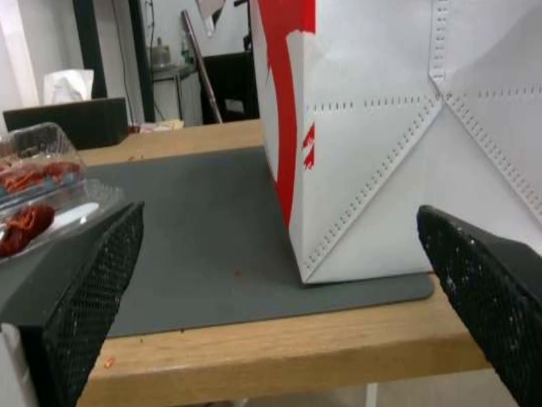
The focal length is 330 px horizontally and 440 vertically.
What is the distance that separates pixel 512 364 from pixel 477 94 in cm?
18.3

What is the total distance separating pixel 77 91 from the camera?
72.1cm

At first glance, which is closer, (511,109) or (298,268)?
(511,109)

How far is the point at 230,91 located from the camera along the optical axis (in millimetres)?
2651

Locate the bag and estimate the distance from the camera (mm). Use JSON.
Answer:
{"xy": [440, 109], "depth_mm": 226}

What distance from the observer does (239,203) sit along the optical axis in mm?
409

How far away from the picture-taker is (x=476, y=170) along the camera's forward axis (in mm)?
241

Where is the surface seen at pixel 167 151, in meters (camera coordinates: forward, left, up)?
(0.651, 0.211, 0.080)

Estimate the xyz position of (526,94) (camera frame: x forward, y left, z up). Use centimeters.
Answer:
(22.9, -17.2, 5.6)

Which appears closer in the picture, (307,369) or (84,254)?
(84,254)

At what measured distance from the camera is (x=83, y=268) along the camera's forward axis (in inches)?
3.29

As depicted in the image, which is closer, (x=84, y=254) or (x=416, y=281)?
(x=84, y=254)

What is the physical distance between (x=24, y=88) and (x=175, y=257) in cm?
69.9

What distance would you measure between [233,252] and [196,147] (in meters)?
0.374

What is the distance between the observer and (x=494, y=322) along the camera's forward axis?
0.089 meters

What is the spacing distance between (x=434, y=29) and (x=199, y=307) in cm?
22.0

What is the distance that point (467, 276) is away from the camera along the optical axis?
0.099 m

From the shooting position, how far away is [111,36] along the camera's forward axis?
1.100 metres
